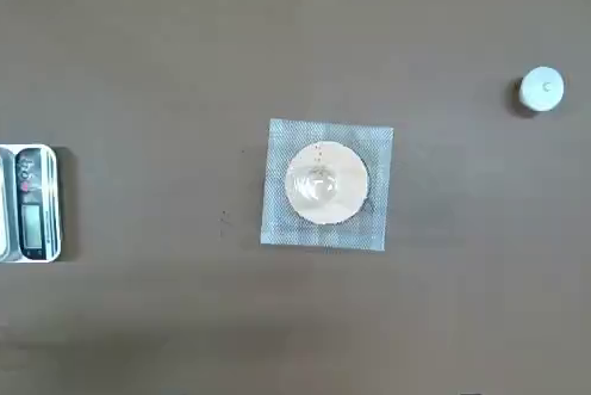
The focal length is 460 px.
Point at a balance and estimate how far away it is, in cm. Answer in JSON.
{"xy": [13, 178], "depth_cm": 56.9}
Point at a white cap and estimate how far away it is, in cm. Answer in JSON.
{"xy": [540, 92], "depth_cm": 54.7}
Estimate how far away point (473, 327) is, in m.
0.605
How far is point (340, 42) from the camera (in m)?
0.580
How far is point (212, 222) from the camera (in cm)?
59.6
